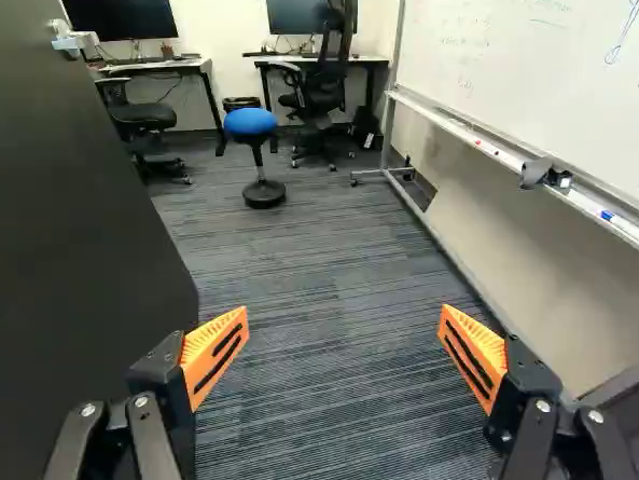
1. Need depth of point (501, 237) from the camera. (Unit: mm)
1095 millimeters
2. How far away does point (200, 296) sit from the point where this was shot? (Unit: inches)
50.9 inches
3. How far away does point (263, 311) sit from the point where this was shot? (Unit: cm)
120.5 centimeters
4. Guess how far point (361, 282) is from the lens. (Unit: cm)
132.5 centimeters
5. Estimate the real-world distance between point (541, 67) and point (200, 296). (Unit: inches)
62.5 inches
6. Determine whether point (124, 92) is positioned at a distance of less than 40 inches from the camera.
No
